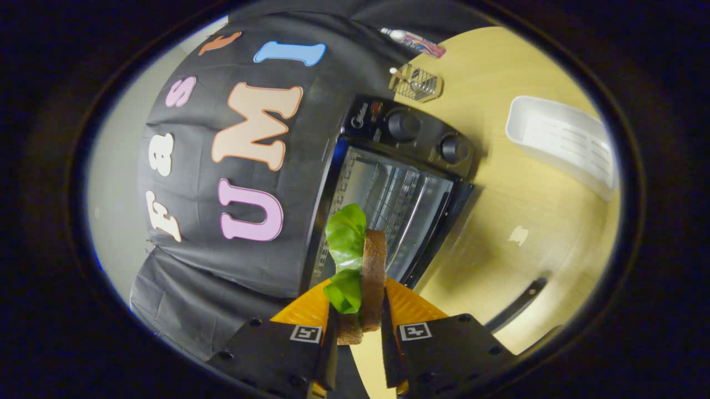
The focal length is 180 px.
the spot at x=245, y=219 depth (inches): 26.2
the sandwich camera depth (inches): 4.3
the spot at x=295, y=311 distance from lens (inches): 3.3
